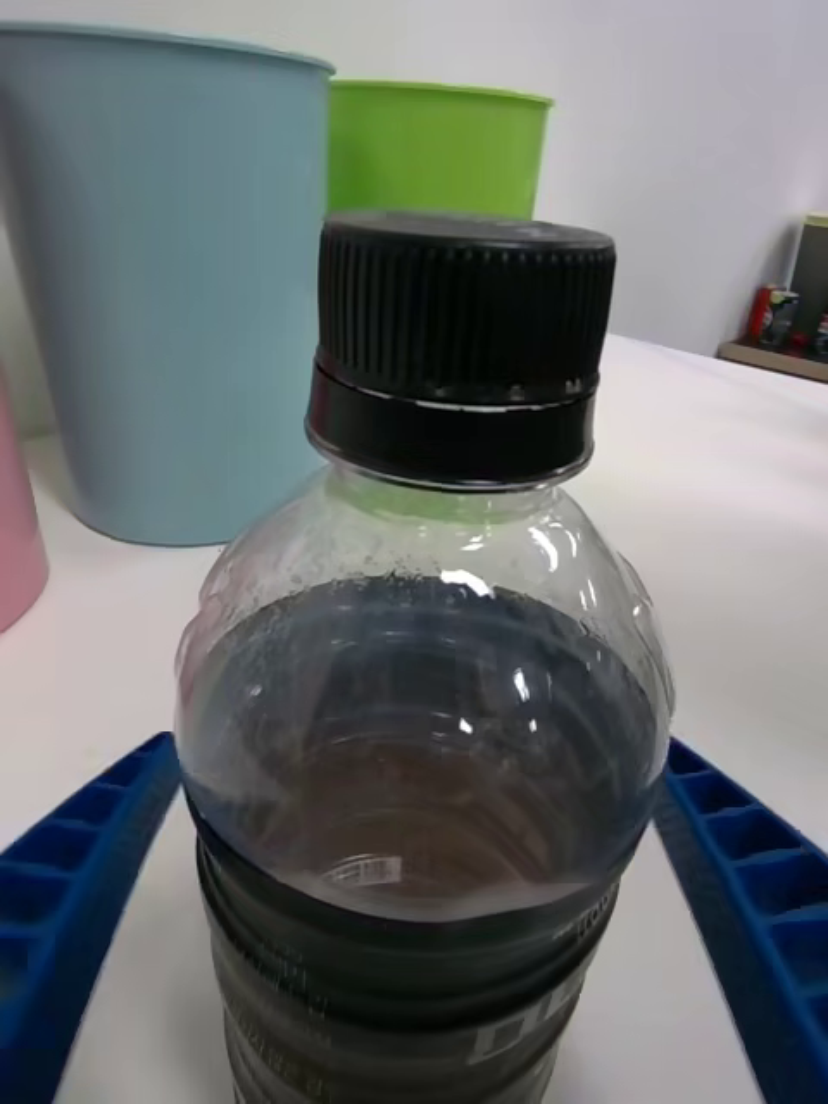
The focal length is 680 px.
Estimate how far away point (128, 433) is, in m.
0.329
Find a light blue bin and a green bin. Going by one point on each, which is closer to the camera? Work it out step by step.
Light blue bin: at (164, 238), depth ≈ 28.4 cm
Green bin: at (378, 144), depth ≈ 38.9 cm
Depths: 28.4 < 38.9
Closer to the camera: light blue bin
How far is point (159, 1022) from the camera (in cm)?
16.6
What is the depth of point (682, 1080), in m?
0.162
